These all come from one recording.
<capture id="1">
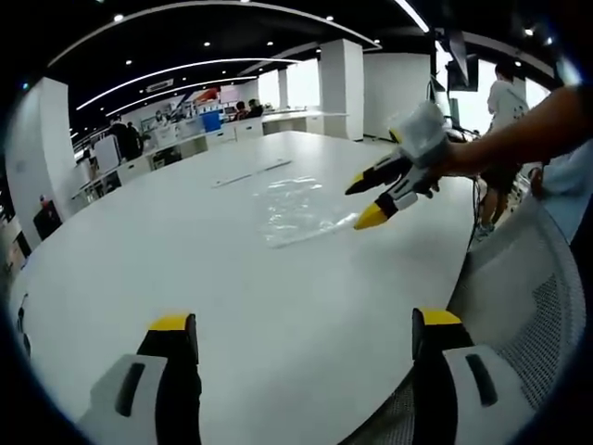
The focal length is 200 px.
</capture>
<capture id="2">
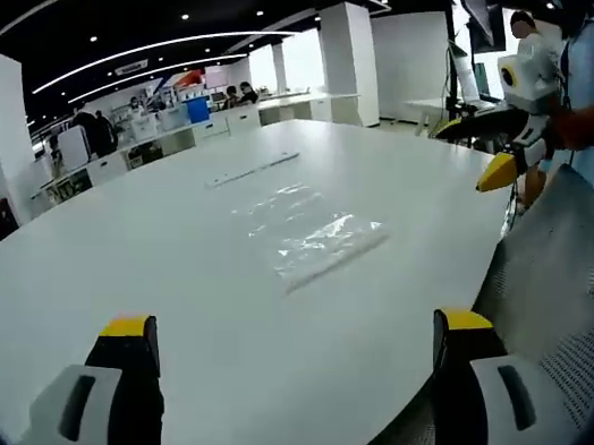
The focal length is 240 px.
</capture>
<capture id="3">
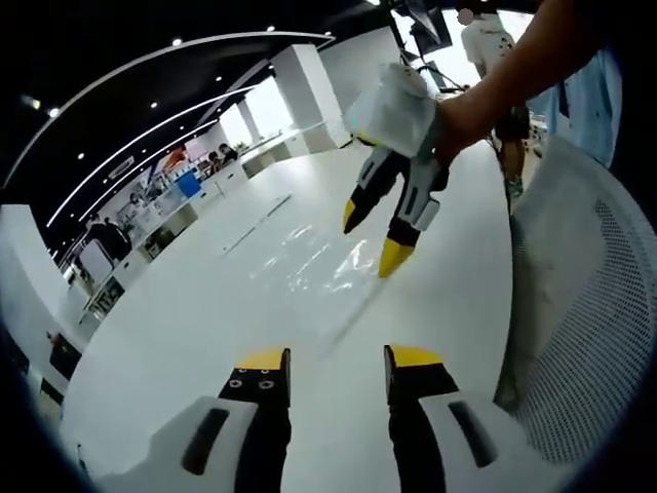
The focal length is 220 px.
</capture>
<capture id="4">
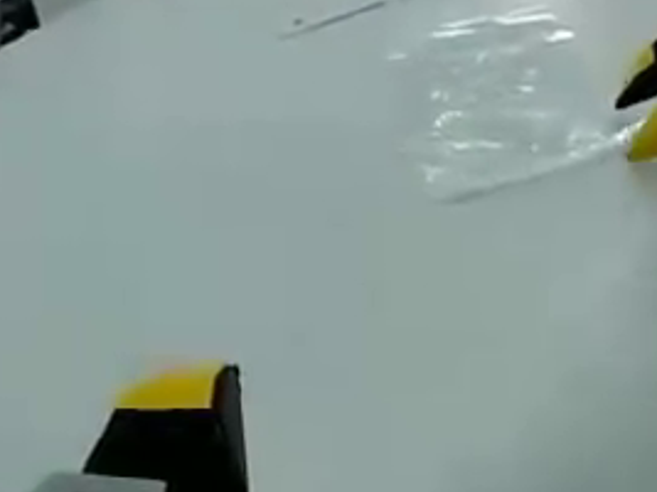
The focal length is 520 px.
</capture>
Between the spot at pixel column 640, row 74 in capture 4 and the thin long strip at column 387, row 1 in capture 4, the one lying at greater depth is the thin long strip at column 387, row 1 in capture 4.
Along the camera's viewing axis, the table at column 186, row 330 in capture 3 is 32.4 centimeters out.
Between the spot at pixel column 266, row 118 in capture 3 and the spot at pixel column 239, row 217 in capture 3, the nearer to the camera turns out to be the spot at pixel column 239, row 217 in capture 3.
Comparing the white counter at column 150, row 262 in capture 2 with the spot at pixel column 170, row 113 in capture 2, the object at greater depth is the spot at pixel column 170, row 113 in capture 2.
